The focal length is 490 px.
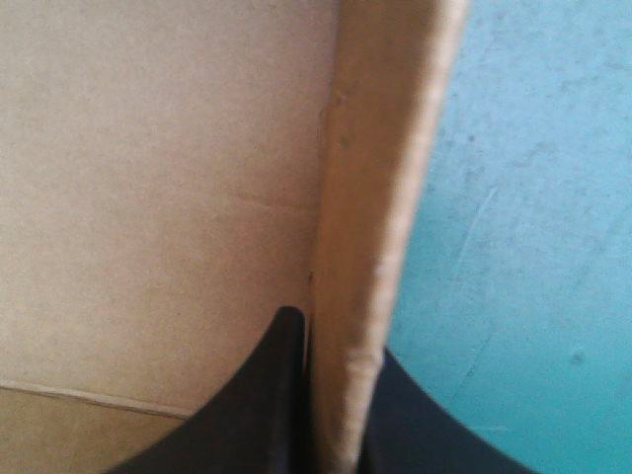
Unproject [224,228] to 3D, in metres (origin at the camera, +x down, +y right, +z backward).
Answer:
(0.005, -0.030, -0.165)

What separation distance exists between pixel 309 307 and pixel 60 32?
11.6cm

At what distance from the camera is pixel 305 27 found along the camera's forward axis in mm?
149

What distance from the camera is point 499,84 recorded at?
0.499 feet

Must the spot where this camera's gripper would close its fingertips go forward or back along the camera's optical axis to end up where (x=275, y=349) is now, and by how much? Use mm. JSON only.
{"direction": "back", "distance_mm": 27}

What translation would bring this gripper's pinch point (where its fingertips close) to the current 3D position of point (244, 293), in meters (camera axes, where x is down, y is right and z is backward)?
(-0.004, -0.026, -0.047)

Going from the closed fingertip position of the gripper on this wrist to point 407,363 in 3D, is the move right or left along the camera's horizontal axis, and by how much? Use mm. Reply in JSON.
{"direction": "right", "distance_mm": 32}

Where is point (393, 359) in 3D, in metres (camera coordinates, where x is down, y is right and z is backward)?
(0.028, 0.015, -0.094)

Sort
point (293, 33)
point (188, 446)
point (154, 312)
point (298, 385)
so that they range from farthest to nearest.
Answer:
1. point (154, 312)
2. point (293, 33)
3. point (298, 385)
4. point (188, 446)

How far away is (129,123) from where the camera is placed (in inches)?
6.16

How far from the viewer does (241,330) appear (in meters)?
0.173

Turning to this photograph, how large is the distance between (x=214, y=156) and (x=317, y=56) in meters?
0.045

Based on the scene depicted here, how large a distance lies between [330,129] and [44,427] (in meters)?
0.154

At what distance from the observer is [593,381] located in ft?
0.573

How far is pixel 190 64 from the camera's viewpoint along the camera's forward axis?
0.498ft

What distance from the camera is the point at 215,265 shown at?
0.550 ft

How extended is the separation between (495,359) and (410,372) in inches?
1.18

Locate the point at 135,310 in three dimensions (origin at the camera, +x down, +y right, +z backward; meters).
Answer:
(0.034, -0.063, -0.171)

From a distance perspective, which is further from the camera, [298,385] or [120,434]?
[120,434]

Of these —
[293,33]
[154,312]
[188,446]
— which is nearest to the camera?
[188,446]

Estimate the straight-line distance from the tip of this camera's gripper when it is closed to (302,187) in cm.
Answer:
5.6

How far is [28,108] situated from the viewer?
0.156 m

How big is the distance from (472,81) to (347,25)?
0.043 meters

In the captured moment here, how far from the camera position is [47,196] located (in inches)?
6.38

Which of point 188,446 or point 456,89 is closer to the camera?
point 188,446

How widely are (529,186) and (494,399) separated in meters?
0.078

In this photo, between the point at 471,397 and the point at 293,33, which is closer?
the point at 293,33
